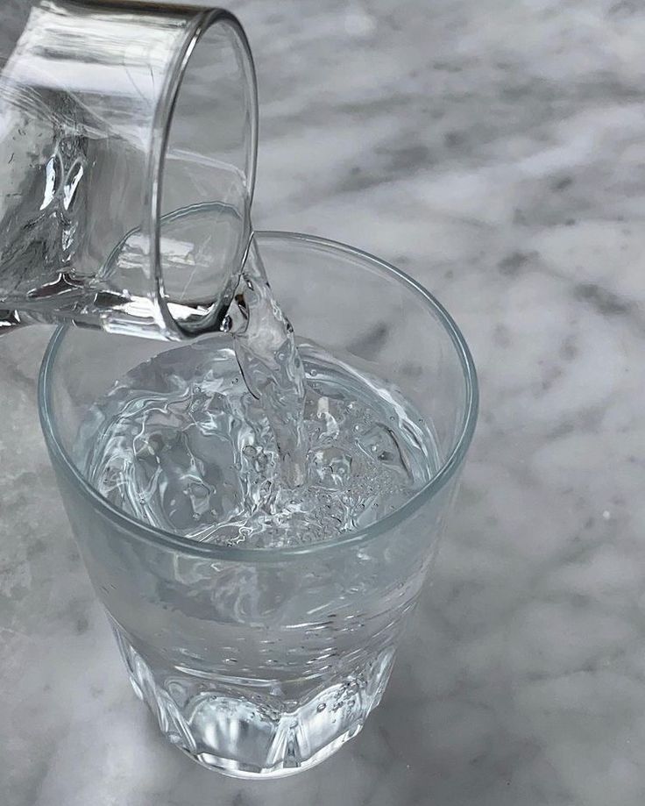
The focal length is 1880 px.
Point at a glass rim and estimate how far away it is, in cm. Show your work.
Location: (287, 551)
Edges: (80, 488), (476, 386)
Apparent size = √((476 − 80)² + (488 − 386)²) = 409 px
True size ≈ 8.1 cm
Distance = focal length × true size / apparent size = 1880 × 8.1 / 409 = 37.2 cm
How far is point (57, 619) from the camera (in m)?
0.451
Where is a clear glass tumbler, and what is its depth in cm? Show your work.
Location: (280, 605)
Edges: (202, 763), (355, 250)
Apparent size = √((355 − 202)² + (763 − 250)²) = 535 px
True size ≈ 11.4 cm
Distance = focal length × true size / apparent size = 1880 × 11.4 / 535 = 40.1 cm
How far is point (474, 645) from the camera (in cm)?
44.9
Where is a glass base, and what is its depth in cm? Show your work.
Location: (256, 716)
Edges: (151, 710), (364, 721)
Apparent size = √((364 − 151)² + (721 − 710)²) = 213 px
True size ≈ 4.8 cm
Distance = focal length × true size / apparent size = 1880 × 4.8 / 213 = 42.4 cm
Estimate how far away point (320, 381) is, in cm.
44.9
